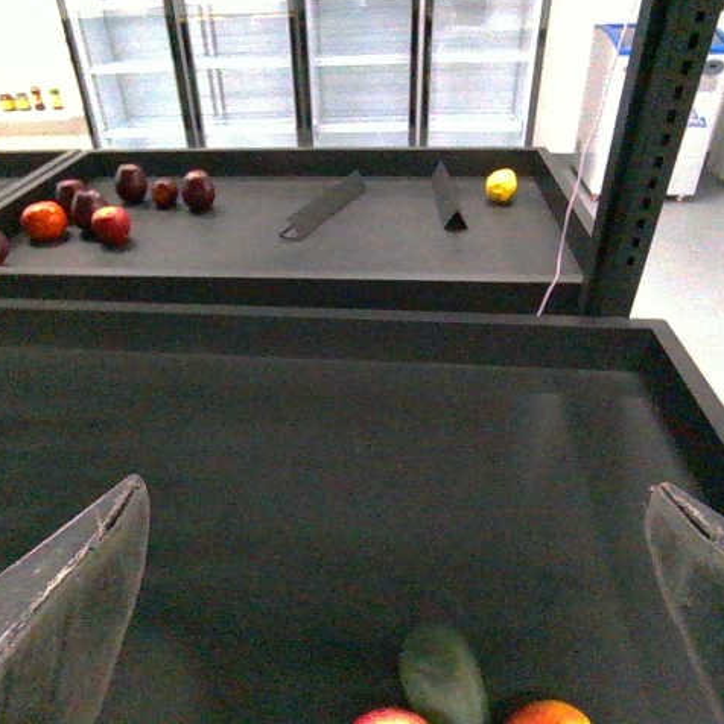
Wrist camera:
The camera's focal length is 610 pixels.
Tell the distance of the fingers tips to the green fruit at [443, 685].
38.7 centimeters
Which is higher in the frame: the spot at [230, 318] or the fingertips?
the spot at [230, 318]
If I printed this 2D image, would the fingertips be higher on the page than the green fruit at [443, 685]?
yes
